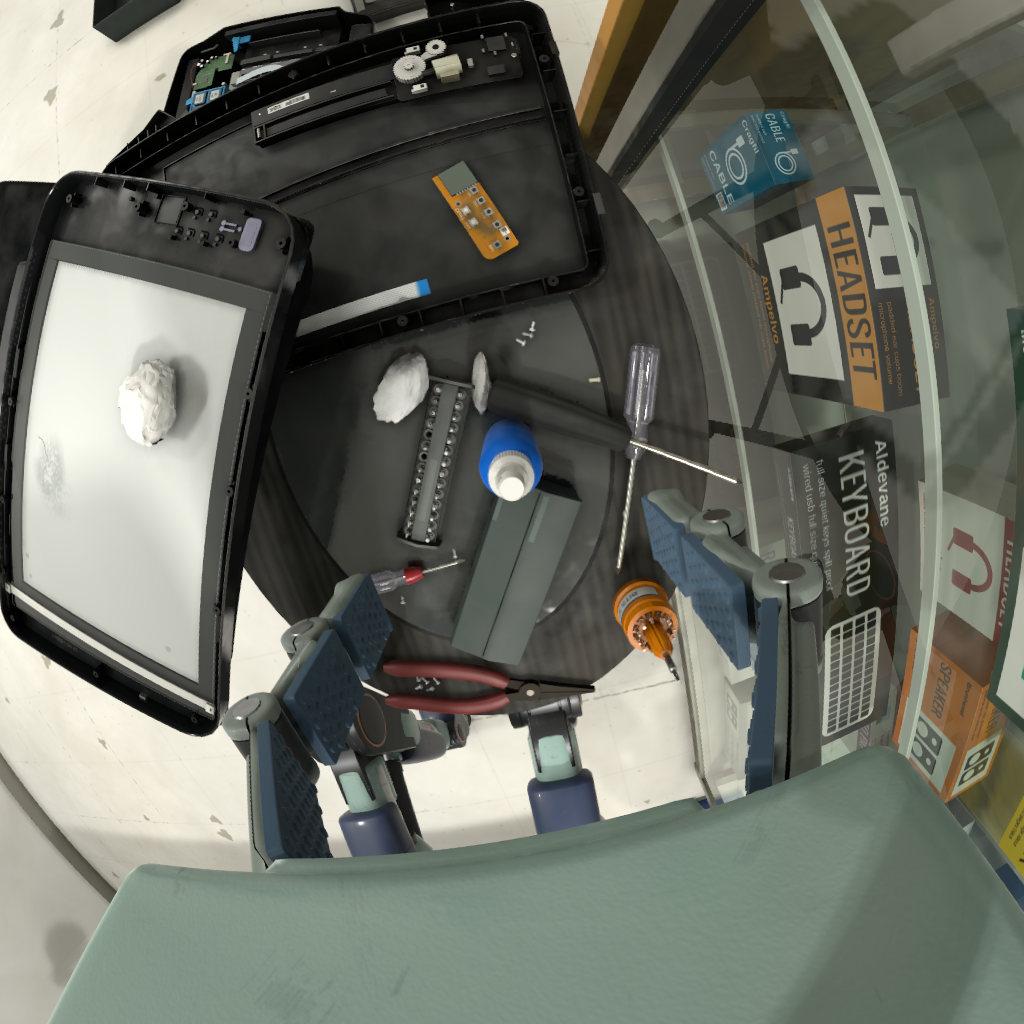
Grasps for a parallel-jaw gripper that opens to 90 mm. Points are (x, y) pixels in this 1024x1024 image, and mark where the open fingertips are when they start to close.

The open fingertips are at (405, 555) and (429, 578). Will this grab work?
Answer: Yes

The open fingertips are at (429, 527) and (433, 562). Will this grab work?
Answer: No

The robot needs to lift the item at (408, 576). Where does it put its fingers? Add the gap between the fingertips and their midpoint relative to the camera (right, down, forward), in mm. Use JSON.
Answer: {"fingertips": [[420, 554], [425, 587]], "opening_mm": 33, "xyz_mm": [-80, 53, 466]}

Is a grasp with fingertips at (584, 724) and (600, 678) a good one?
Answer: No

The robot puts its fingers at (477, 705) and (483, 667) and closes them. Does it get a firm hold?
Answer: No

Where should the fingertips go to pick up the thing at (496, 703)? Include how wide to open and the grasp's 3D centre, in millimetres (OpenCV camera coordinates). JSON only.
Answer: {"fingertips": [[474, 716], [486, 655]], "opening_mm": 79, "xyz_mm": [-32, 177, 506]}

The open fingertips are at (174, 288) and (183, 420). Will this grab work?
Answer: No

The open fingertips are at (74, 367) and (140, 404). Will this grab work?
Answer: No

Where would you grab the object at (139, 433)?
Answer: [[120, 381], [198, 425]]

